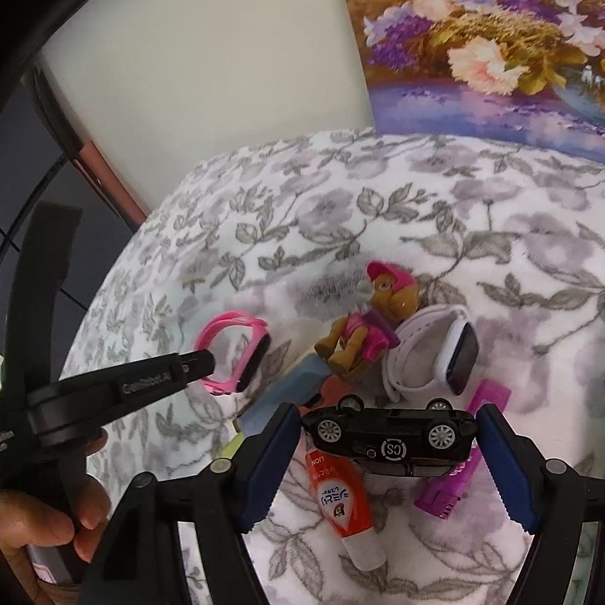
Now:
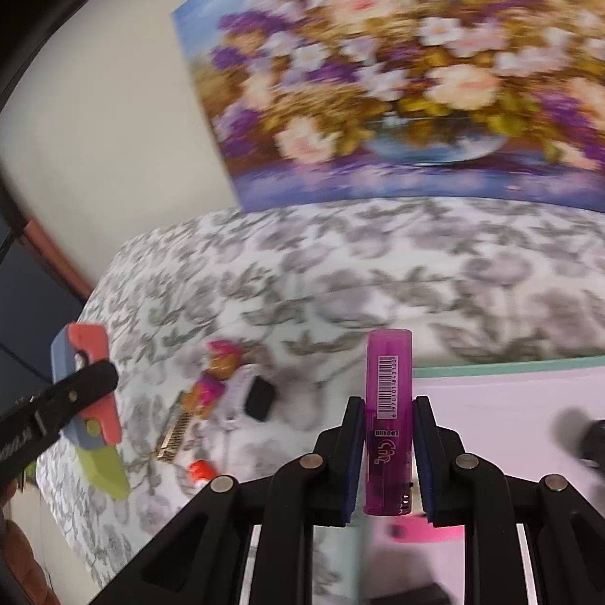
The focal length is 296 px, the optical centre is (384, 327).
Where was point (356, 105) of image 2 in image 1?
[552, 47]
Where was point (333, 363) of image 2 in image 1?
[557, 323]
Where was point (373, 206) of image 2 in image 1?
[552, 157]
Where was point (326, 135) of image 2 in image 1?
[510, 67]
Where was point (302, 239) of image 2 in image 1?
[476, 169]
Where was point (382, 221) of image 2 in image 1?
[570, 175]
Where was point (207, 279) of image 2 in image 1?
[334, 194]
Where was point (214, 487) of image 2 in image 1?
on the gripper
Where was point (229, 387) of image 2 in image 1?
[407, 334]
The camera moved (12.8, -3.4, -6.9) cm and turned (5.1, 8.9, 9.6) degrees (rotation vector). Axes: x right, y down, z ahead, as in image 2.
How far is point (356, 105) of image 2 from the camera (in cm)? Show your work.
In image 1: (552, 47)
Lens distortion: too large to triangulate
Estimated depth ≈ 27.1 cm
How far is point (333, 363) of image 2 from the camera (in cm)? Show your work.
In image 1: (557, 323)
Lens distortion: too large to triangulate
Estimated depth ≈ 25.5 cm
